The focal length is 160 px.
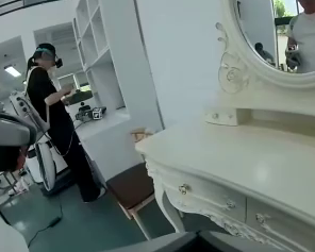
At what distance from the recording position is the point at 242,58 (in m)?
0.57

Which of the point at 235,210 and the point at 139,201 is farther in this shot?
the point at 139,201

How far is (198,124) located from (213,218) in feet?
1.33

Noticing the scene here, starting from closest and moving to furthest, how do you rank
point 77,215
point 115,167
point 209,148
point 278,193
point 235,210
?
point 278,193 → point 235,210 → point 209,148 → point 115,167 → point 77,215

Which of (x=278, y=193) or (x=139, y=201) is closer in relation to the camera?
(x=278, y=193)

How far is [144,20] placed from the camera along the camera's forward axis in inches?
43.76

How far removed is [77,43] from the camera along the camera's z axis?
1729 millimetres

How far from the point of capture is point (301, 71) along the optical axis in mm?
412

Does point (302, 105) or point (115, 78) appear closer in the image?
point (302, 105)

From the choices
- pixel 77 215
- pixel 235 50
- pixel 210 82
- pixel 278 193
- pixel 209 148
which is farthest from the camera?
pixel 77 215

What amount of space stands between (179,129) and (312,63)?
0.58m

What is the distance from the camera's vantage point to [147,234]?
92.0 cm

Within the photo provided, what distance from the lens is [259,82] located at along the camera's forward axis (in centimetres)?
54.8

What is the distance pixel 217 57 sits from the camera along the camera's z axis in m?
0.69

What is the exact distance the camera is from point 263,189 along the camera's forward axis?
250 millimetres

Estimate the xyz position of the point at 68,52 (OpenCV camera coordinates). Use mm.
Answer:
(-1695, -1395, 2956)

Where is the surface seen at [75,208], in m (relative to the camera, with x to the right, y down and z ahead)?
(-0.936, 0.855, 1.602)

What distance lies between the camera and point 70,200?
178.1 centimetres

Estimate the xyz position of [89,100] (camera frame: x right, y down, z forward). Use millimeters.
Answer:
(-978, -375, 2344)

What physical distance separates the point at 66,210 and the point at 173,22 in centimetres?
201.5

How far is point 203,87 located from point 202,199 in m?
0.59

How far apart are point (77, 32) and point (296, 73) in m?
1.94

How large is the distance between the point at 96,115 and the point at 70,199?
3.643ft
